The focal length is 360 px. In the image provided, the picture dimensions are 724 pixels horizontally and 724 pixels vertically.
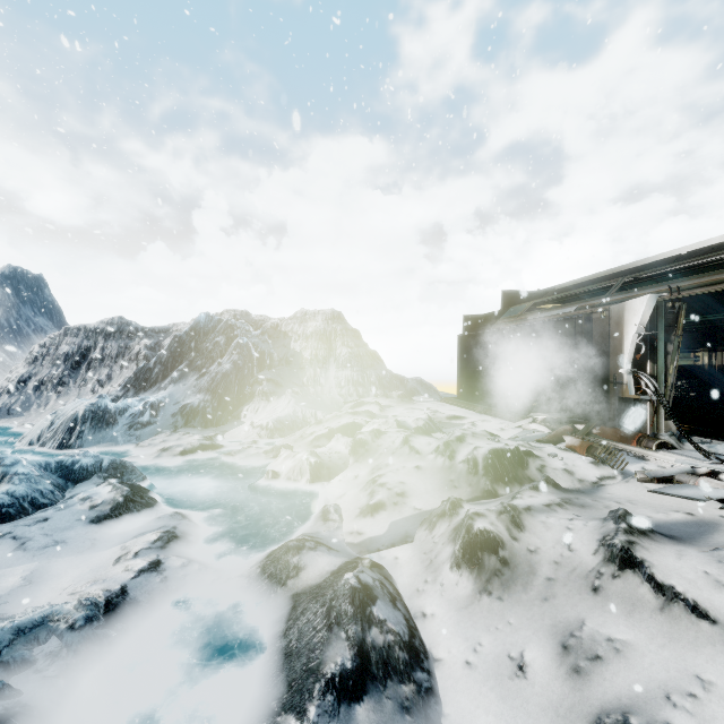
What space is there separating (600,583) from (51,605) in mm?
5453

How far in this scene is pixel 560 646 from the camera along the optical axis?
9.45 feet

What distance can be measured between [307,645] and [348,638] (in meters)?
0.38

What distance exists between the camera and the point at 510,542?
3895 mm

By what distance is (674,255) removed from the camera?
9656mm

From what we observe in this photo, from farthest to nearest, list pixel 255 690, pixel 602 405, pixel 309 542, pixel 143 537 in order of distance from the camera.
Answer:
1. pixel 602 405
2. pixel 143 537
3. pixel 309 542
4. pixel 255 690

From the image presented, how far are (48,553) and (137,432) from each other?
8011 millimetres

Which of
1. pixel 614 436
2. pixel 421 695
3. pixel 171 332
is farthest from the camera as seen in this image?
pixel 171 332

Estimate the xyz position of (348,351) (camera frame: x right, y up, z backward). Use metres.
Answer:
(-0.67, 0.55, -18.64)

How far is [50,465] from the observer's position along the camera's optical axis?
7.31m

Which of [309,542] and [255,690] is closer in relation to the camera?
[255,690]

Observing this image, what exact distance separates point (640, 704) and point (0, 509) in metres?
8.45

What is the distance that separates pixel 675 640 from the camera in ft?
8.58

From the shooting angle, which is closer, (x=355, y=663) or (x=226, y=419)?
(x=355, y=663)

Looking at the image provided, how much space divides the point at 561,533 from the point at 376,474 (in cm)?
384

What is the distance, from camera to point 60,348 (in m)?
19.0

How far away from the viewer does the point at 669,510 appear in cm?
459

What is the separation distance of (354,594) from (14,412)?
66.2 ft

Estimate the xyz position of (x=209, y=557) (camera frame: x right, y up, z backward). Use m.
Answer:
(-2.18, -2.79, -5.18)

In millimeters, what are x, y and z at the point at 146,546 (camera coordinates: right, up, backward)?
(-2991, -2567, -5023)

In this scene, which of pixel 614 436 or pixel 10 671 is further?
pixel 614 436

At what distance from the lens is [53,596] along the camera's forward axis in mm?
4137

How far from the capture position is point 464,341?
49.6 ft
